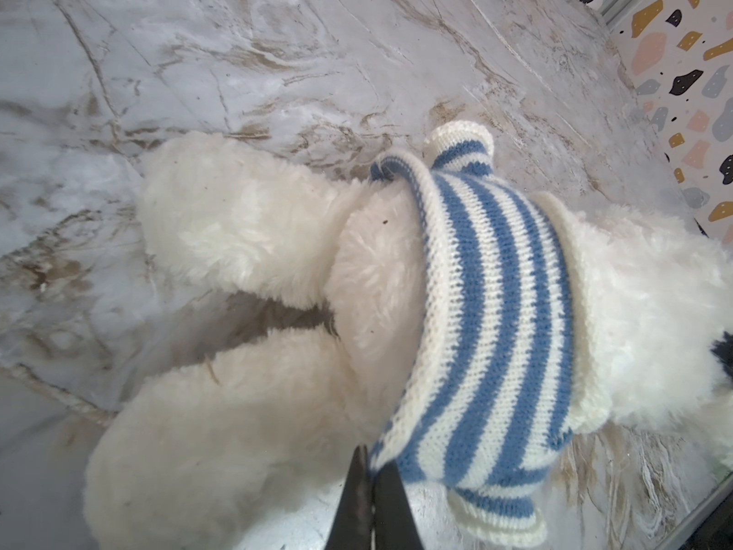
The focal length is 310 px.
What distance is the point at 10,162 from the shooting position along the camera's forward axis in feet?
0.489

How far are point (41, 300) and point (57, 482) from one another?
71mm

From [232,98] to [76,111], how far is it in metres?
0.081

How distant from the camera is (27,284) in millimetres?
137

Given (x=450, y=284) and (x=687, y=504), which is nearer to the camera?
(x=450, y=284)

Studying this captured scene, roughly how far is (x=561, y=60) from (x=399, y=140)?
0.374 m

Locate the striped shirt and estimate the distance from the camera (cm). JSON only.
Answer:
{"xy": [495, 305], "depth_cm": 10.0}

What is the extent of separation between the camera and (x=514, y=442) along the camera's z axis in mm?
104

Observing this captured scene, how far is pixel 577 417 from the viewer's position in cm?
11.1

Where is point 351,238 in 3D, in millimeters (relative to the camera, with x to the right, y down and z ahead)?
(-6, -12, 115)

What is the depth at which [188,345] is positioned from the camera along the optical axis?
0.154m

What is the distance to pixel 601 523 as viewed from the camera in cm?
22.5

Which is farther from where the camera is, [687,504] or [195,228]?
[687,504]

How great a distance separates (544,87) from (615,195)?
0.161 m

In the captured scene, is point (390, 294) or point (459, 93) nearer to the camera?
point (390, 294)

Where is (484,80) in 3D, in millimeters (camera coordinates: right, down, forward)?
(132, -201, 351)

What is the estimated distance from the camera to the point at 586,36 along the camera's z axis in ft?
1.760

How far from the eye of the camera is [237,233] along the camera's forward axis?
0.128 m
